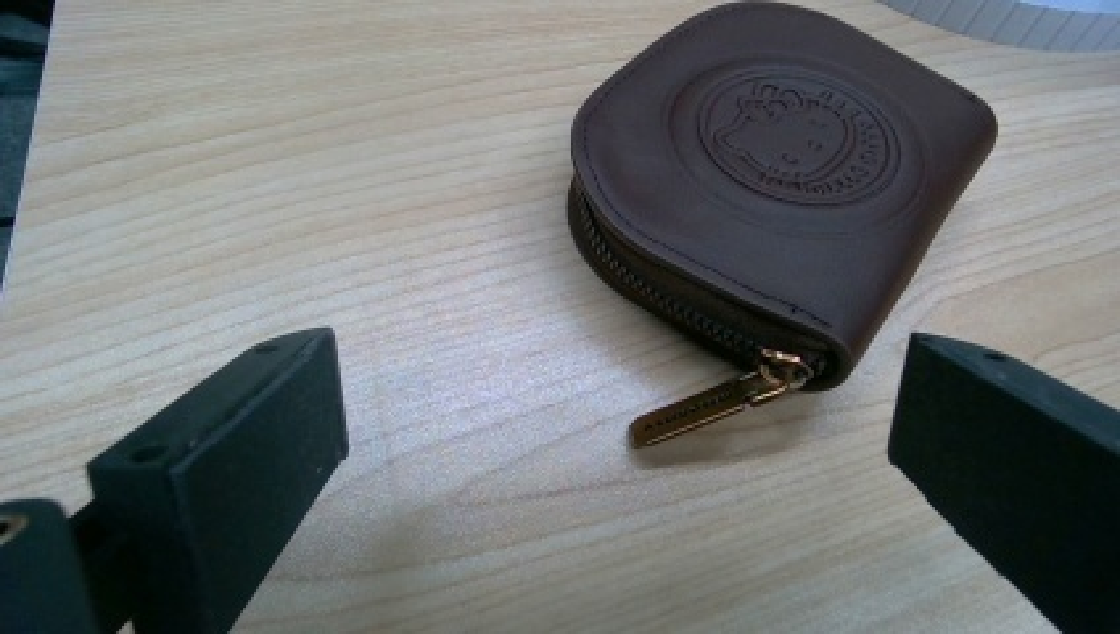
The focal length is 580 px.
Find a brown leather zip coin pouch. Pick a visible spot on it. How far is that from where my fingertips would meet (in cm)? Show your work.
Where the fingertips would meet: pixel (609, 355), depth ≈ 11.4 cm
Brown leather zip coin pouch: pixel (780, 149), depth ≈ 13.7 cm
Forward = object depth - fingertip depth = 13.7 - 11.4 = 2.3 cm
Right of the fingertips ≈ 4.3 cm
Down from the fingertips ≈ -4.8 cm
Straight-line distance = sqrt(forward^2 + right^2 + down^2) = sqrt(2.3^2 + 4.3^2 + (-4.8)^2) = 6.8 cm
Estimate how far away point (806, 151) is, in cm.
13.6
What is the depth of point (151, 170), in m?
0.154
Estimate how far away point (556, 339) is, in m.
0.136
